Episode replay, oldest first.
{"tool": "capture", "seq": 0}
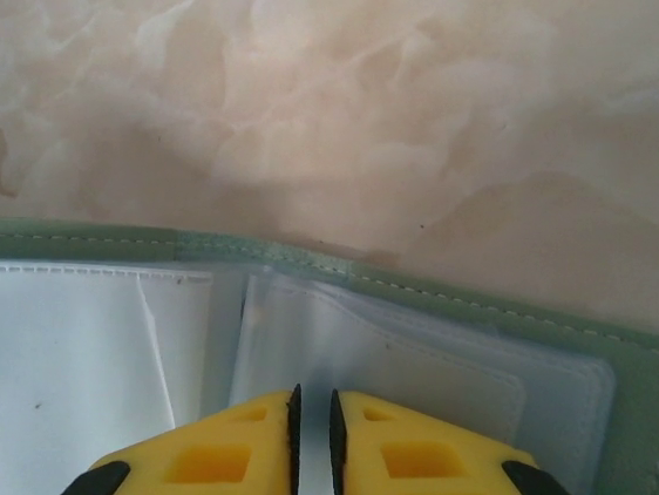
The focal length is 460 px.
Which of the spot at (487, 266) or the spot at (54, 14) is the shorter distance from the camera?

The spot at (487, 266).

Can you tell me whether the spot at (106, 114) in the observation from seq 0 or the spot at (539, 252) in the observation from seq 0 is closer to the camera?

The spot at (539, 252) in the observation from seq 0.

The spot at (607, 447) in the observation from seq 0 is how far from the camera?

About 77 millimeters.

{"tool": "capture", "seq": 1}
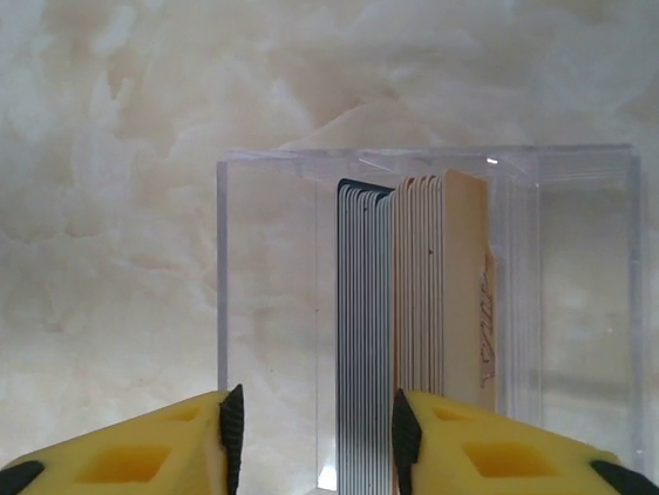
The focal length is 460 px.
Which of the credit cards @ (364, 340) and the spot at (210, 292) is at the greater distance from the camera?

The spot at (210, 292).

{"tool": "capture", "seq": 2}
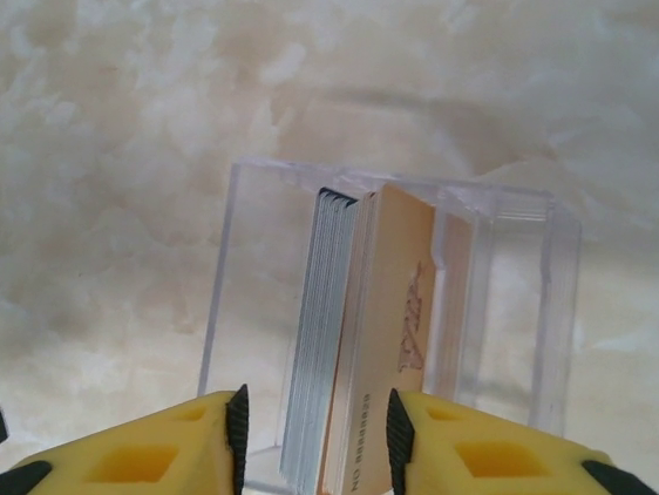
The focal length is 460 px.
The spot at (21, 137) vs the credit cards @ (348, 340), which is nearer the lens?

The credit cards @ (348, 340).

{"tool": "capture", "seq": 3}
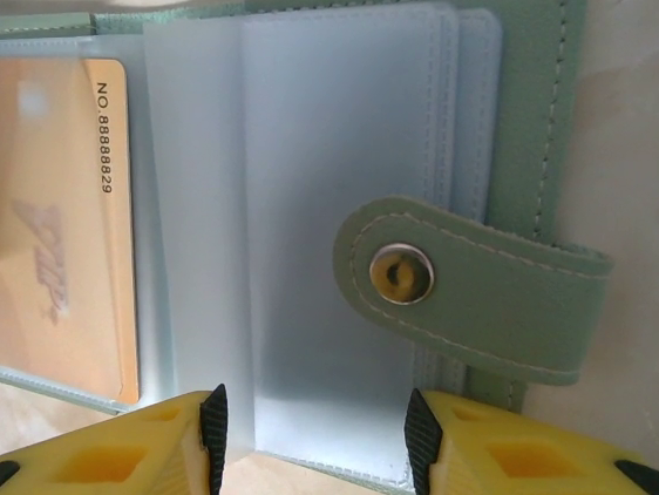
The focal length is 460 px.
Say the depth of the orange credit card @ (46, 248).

About 121 millimeters.

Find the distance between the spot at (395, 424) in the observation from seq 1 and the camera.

About 95 millimeters.

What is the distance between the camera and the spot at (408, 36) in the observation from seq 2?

About 206 millimeters.

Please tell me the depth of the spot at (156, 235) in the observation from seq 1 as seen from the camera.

About 192 millimeters.

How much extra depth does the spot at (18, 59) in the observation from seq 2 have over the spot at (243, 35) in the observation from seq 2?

About 38 millimeters.

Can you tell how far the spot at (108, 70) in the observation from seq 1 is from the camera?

About 198 millimeters.

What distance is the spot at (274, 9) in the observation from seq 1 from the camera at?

About 180 millimeters.

